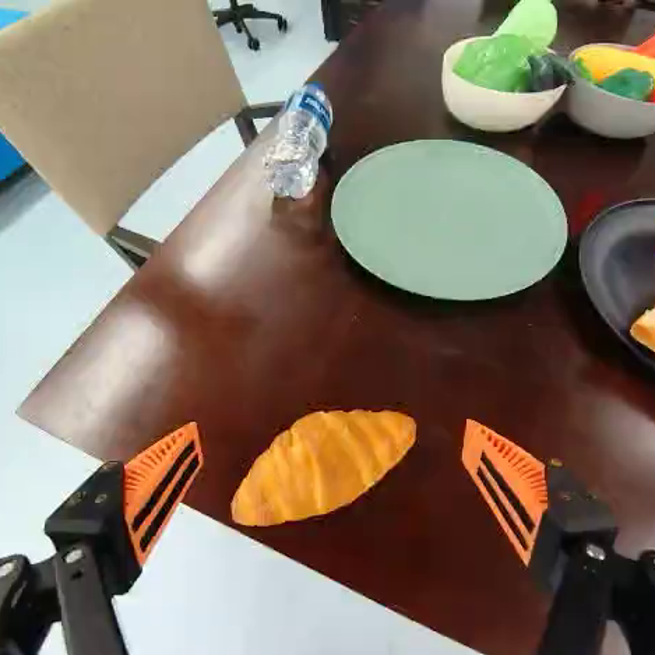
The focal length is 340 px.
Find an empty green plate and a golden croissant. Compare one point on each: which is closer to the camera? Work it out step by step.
Empty green plate: pixel (449, 221), depth ≈ 38.4 cm
Golden croissant: pixel (324, 467), depth ≈ 22.2 cm
Comparison: 22.2 < 38.4
Closer: golden croissant
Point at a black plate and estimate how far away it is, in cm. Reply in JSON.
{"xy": [612, 274], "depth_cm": 33.8}
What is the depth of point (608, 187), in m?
0.411
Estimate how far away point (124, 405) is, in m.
0.290
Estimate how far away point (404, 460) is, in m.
0.265
